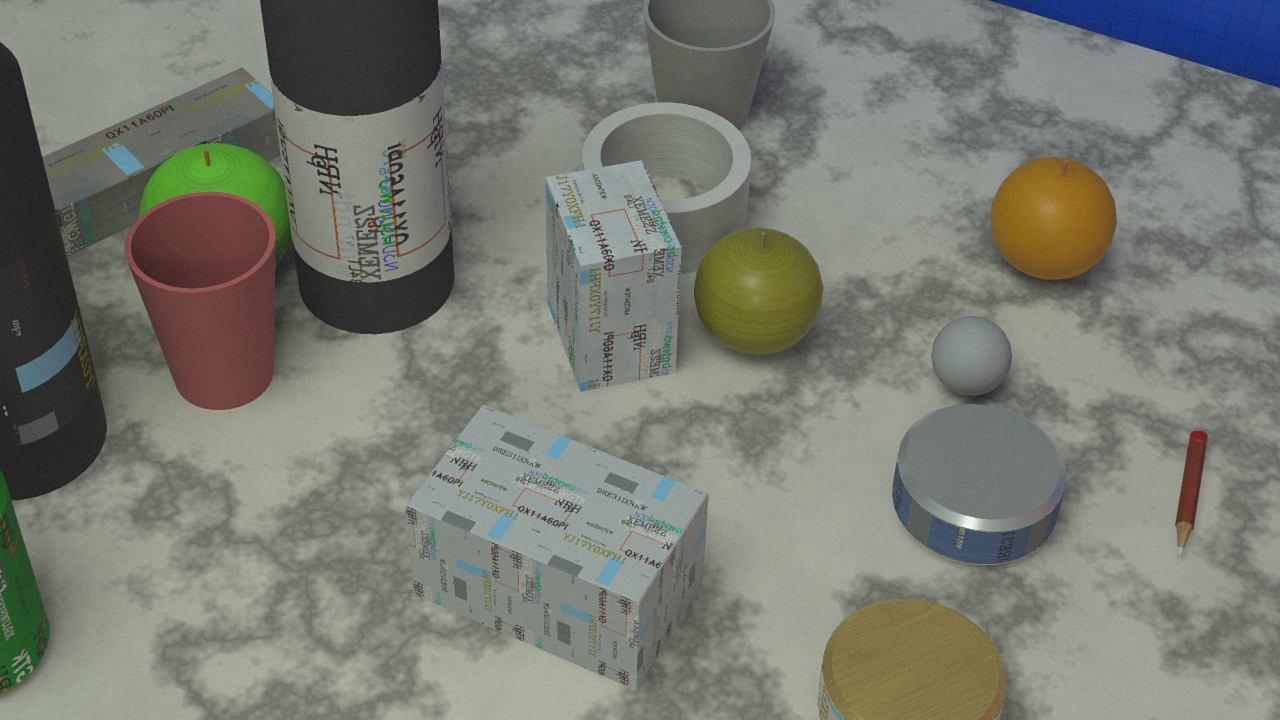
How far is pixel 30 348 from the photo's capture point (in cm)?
99.2

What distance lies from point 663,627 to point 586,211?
0.226 meters

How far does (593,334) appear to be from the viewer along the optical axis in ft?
3.564

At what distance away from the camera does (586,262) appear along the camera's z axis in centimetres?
104.8

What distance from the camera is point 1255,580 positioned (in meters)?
1.036

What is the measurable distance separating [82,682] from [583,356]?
0.997 ft

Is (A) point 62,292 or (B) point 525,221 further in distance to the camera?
(B) point 525,221

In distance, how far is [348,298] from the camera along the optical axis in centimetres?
112.5

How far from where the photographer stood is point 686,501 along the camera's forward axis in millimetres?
973

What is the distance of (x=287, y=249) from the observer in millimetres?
1154

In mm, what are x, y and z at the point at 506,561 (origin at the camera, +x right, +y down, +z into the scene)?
(-62, 94, 960)

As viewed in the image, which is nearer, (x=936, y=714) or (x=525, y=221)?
(x=936, y=714)

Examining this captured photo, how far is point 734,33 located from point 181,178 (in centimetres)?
35.7

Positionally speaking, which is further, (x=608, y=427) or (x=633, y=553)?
(x=608, y=427)

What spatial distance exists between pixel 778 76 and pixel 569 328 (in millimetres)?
286

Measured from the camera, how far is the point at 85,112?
50.01 inches

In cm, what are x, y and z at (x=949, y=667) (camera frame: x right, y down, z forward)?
(14.3, 14.2, 95.3)
